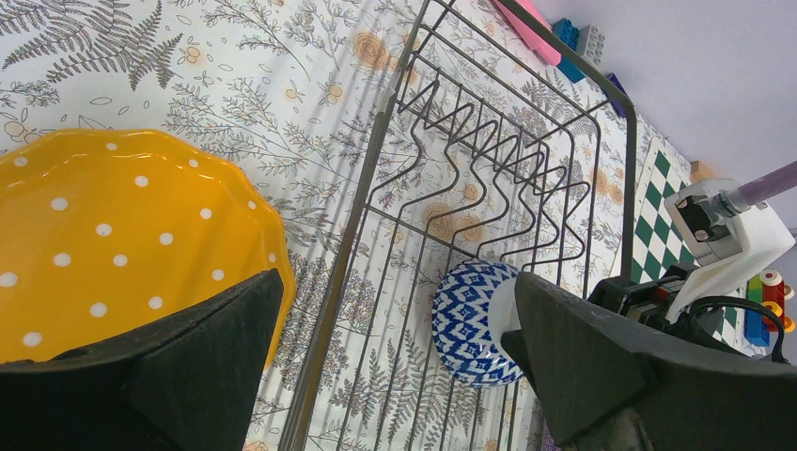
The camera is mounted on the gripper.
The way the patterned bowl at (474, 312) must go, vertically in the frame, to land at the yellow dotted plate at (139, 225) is up.
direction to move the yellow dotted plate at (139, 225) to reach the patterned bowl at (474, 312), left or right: right
